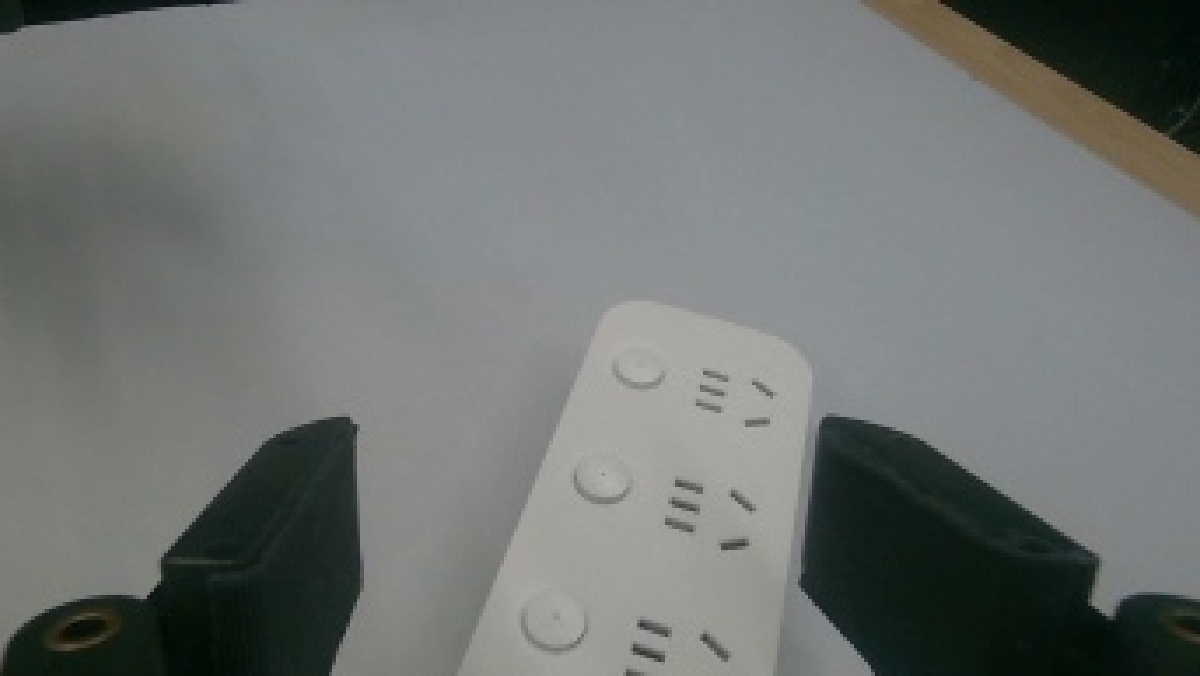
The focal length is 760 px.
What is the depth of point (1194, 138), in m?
1.497
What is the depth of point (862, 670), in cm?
20.8
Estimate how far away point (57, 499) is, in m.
0.224
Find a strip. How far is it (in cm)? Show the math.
Location: (652, 579)
Edge pixels: (502, 567), (782, 608)
Size in the image = √((782 - 502)² + (608 - 567)²) = 283 px
True size ≈ 6.8 cm
Distance from the camera = focal length · true size / size in the image = 760 · 6.8 / 283 = 18.3 cm
